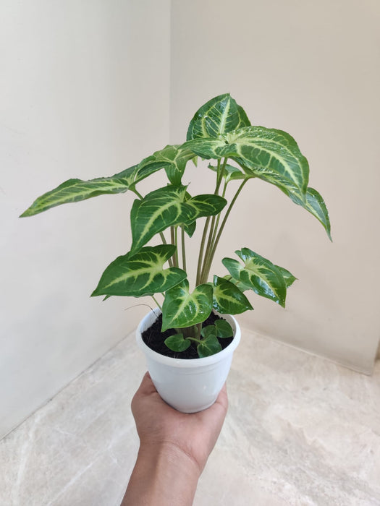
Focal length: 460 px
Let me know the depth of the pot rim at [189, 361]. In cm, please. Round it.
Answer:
The pot rim at [189, 361] sits about 47 cm away.
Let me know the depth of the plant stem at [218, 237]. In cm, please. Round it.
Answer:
The plant stem at [218, 237] sits about 49 cm away.
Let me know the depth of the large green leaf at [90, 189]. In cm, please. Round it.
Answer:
The large green leaf at [90, 189] sits about 39 cm away.
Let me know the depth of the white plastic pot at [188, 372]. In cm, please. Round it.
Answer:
The white plastic pot at [188, 372] sits about 48 cm away.
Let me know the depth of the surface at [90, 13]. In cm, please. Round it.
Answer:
The surface at [90, 13] sits about 64 cm away.
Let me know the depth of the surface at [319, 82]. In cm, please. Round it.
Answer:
The surface at [319, 82] sits about 70 cm away.
